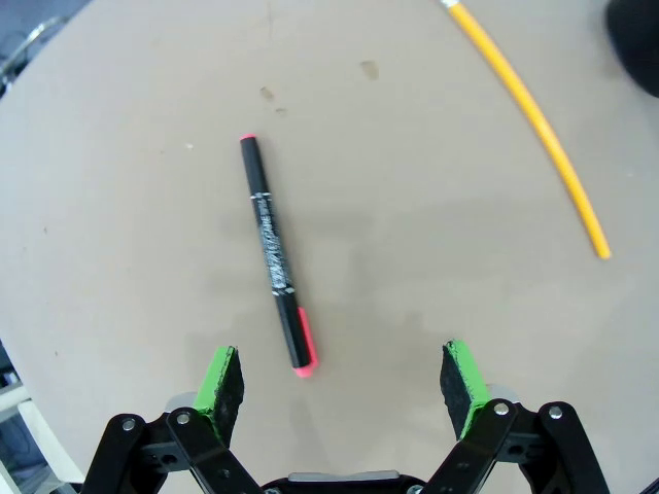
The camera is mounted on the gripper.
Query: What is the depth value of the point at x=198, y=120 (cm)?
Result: 20 cm.
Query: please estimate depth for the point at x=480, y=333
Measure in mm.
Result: 193 mm.
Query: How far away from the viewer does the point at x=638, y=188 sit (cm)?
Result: 17 cm.
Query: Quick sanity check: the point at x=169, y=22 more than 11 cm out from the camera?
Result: Yep.
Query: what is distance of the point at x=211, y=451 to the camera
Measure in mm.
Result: 82 mm.
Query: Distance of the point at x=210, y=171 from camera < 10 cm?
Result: Nope.
